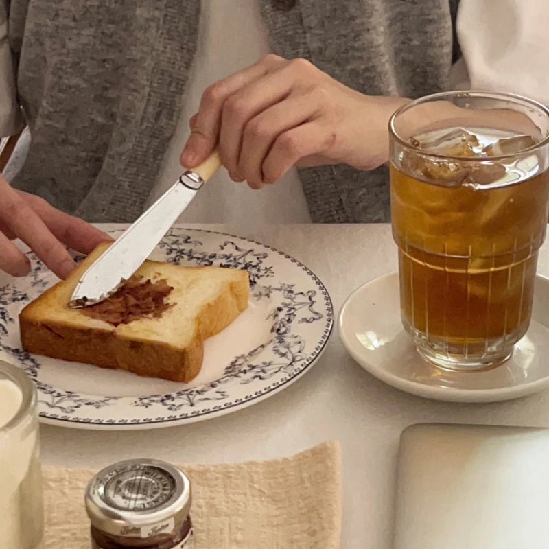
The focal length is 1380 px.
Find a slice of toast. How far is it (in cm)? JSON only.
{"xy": [141, 335], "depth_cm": 76.1}
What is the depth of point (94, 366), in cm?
77.2
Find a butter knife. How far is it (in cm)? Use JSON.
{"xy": [140, 237], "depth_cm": 82.4}
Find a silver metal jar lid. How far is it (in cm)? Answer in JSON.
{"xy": [138, 499], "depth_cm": 57.1}
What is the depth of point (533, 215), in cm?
71.4
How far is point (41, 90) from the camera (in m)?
1.092
